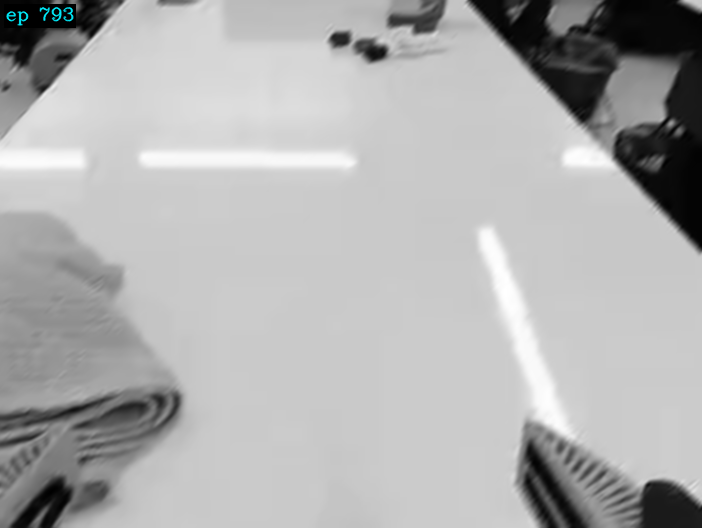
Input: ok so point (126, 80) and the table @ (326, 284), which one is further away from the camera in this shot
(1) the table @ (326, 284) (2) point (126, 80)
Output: (2) point (126, 80)
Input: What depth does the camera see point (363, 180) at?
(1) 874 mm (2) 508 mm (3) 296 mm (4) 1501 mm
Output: (2) 508 mm
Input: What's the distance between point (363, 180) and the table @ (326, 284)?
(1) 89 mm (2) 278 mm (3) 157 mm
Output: (3) 157 mm
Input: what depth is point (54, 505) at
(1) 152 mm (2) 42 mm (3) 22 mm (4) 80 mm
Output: (1) 152 mm
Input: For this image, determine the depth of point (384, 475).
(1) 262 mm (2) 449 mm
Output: (1) 262 mm
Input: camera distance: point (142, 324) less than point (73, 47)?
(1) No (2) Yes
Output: (2) Yes
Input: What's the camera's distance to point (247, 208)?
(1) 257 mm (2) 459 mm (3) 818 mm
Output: (2) 459 mm
